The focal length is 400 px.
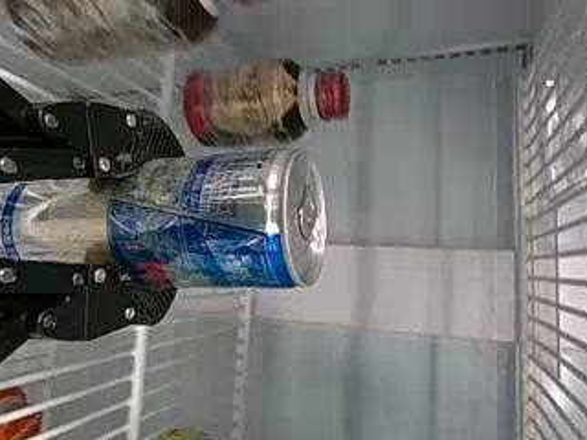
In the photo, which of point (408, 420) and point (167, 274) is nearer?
point (167, 274)

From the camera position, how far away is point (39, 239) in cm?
15.9

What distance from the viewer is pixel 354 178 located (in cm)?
44.0

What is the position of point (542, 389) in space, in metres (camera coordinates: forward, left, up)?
(0.300, -0.192, -0.131)

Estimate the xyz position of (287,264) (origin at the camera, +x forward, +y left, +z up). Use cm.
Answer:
(13.2, 0.2, -1.5)

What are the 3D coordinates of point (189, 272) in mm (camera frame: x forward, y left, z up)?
(143, 37, -19)

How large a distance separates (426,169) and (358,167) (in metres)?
0.073

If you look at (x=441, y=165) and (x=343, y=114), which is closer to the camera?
(x=343, y=114)

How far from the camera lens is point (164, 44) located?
0.189 metres

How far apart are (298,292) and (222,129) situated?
0.201m

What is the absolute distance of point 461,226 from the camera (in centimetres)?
39.5

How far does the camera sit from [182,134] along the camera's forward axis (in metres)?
0.338

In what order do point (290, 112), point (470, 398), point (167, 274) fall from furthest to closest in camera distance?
point (470, 398) → point (290, 112) → point (167, 274)

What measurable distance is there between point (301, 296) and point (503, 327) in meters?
0.198

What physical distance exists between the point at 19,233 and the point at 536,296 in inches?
14.13

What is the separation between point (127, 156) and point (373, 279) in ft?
0.998

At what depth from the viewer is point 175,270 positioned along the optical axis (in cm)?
14.5

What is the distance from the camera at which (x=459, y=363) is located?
38.5 cm

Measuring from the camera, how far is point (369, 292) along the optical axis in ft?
1.332

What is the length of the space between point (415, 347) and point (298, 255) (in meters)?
0.316

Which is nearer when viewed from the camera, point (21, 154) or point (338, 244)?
point (21, 154)

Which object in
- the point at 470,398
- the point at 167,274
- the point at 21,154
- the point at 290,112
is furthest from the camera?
the point at 470,398

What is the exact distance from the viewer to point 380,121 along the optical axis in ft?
1.430
